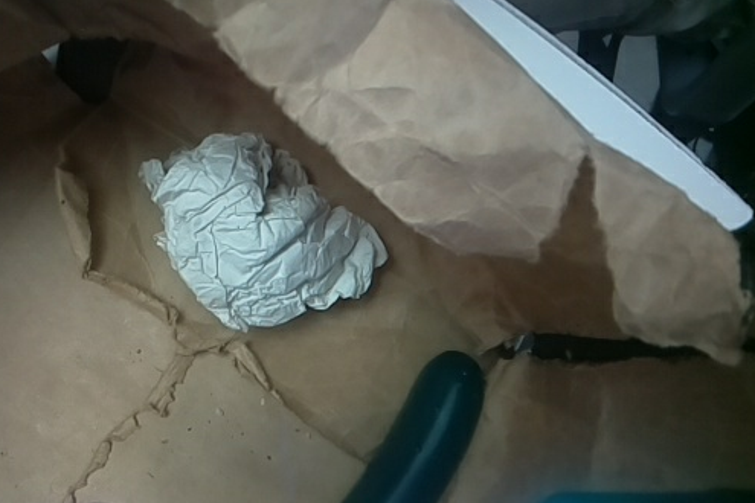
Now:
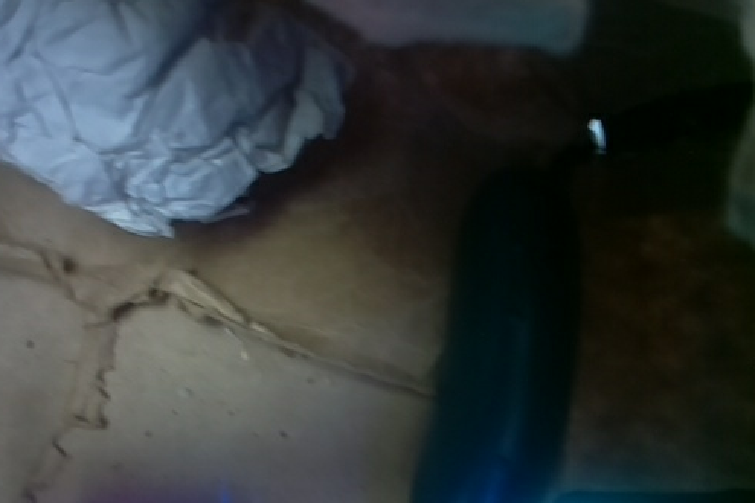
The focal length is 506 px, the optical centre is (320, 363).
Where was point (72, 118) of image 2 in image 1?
[217, 266]
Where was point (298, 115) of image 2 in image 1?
[341, 280]
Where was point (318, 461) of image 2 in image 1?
[284, 481]
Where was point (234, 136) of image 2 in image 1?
[299, 289]
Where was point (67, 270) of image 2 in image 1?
[178, 321]
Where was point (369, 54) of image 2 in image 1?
[404, 243]
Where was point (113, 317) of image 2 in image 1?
[193, 354]
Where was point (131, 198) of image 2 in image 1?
[233, 309]
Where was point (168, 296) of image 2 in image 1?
[229, 353]
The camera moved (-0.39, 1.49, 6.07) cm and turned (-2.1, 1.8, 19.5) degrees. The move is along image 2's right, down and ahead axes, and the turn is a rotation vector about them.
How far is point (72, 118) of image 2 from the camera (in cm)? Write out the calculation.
Same point in image 1: (217, 266)
Lens distortion: too large to triangulate
Estimated depth ≈ 6.5 cm
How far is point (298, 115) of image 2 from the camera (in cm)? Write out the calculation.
Same point in image 1: (341, 280)
Lens distortion: small
Corrected for the turn = (341, 280) rotated by (2.1, -1.8, -19.5) degrees = (293, 262)
Disparity in y = 262 - 115 = 147 px
Pixels from centre = 262 - 363 = -101 px
Depth = (focal length * move down - pixels from centre * move ahead) / disparity = (506 * 1.49 - (-101) * 6.07) / 147 = (753.94 - (-613.07)) / 147 = 1367.01 / 147 = 9.3 cm
